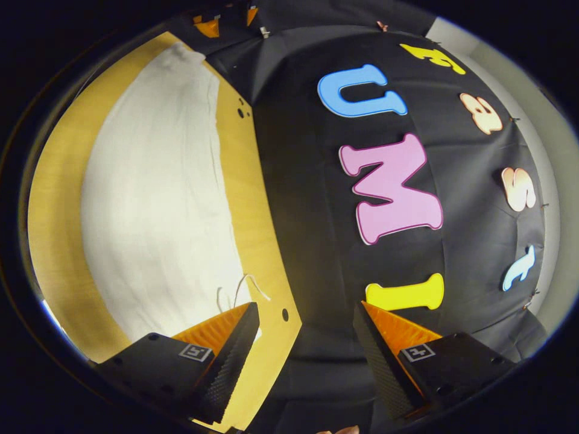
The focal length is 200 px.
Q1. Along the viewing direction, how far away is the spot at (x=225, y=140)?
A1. Roughly 56.4 cm

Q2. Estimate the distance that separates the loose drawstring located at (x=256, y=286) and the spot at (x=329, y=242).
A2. Roughly 29.5 cm

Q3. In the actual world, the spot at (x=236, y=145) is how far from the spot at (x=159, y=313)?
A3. Roughly 61.5 cm

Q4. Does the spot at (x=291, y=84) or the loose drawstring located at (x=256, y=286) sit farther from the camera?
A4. The spot at (x=291, y=84)

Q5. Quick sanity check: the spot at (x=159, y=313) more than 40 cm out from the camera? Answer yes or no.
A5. No

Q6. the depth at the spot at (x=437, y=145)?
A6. Roughly 49.9 cm

